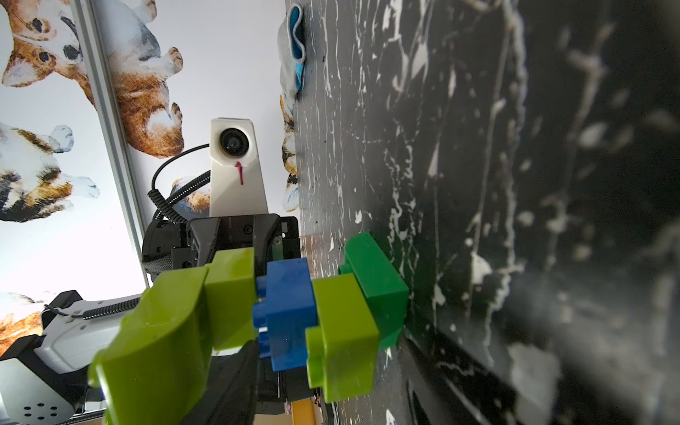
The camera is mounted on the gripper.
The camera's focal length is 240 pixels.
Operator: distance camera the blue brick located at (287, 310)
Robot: about 8.3 cm
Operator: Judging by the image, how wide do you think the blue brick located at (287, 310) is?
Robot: about 2.3 cm
